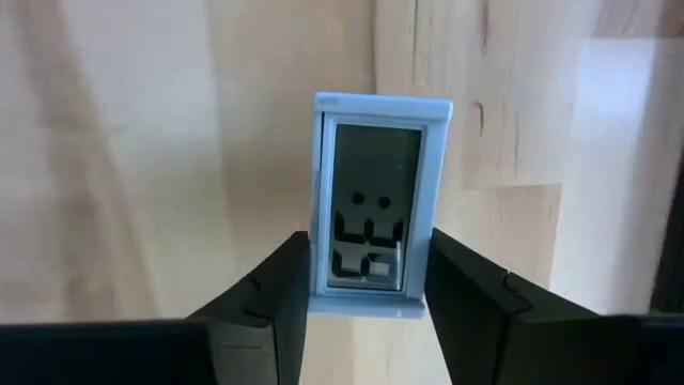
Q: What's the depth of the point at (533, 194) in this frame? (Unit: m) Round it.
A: 0.14 m
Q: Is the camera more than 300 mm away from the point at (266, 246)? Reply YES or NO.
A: NO
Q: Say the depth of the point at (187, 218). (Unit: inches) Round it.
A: 5 in
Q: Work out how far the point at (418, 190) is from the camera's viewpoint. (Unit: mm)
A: 90 mm
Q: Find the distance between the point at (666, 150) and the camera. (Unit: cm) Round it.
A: 14 cm
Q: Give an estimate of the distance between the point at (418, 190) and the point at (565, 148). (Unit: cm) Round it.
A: 8 cm
